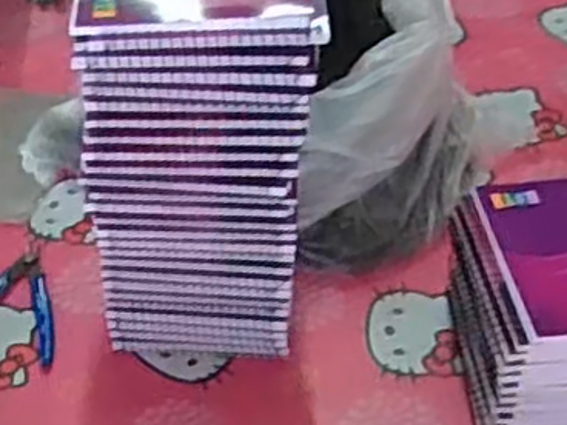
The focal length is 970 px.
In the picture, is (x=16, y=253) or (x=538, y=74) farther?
(x=538, y=74)

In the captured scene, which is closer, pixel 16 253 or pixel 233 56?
pixel 233 56

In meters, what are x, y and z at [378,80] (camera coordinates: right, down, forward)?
(0.065, -0.093, 0.698)

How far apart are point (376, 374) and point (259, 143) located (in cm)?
22.2

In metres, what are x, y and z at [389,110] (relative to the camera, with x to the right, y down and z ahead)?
(0.074, -0.074, 0.715)

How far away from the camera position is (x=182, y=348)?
2.372ft

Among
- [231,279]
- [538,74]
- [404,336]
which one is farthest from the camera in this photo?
[538,74]

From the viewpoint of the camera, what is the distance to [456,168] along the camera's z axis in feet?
2.73

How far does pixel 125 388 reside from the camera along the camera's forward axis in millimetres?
700

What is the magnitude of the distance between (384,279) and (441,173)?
109 millimetres

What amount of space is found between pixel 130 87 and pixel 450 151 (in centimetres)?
35.8

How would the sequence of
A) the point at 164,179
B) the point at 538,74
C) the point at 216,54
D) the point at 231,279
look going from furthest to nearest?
the point at 538,74 → the point at 231,279 → the point at 164,179 → the point at 216,54

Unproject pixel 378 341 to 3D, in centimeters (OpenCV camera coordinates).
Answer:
(6.9, 9.5, 73.9)

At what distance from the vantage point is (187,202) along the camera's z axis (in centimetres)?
61.9

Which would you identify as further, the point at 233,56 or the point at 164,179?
the point at 164,179

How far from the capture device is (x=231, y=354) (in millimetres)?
719

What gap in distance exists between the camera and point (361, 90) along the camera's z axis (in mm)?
694

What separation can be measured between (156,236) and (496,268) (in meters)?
0.22

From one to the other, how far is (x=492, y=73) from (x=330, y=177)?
1.006 feet

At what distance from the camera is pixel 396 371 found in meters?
0.72

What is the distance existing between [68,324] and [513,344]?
0.33 metres

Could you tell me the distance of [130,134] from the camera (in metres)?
0.58

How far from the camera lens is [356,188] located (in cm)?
74.1
